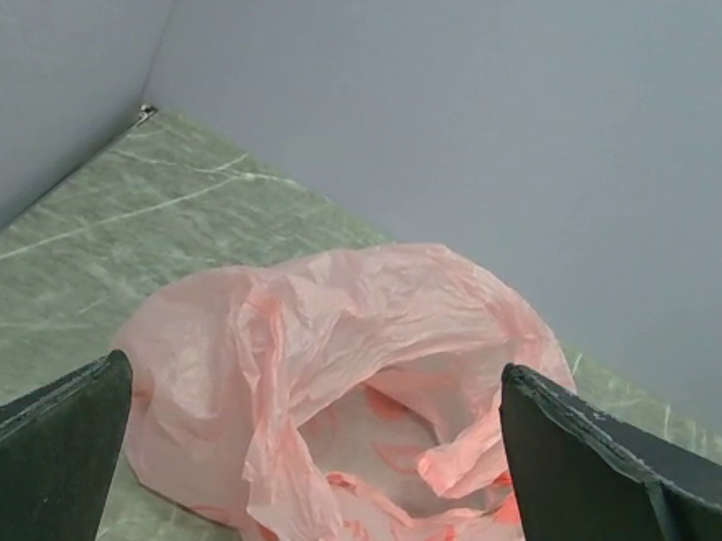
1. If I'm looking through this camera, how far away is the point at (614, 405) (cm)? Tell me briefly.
From the viewpoint of this photo, the point at (614, 405) is 81.5 cm away.
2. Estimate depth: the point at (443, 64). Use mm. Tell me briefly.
From where the picture was taken, the point at (443, 64) is about 709 mm away.
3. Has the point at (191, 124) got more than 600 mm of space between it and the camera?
Yes.
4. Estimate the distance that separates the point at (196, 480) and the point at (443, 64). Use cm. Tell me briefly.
From the point at (196, 480) to the point at (443, 64) it is 50.5 cm.
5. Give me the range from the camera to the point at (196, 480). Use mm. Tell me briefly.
In this image, the depth of the point at (196, 480) is roughly 415 mm.
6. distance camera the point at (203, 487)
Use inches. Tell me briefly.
The distance between the lens and the point at (203, 487) is 16.4 in.
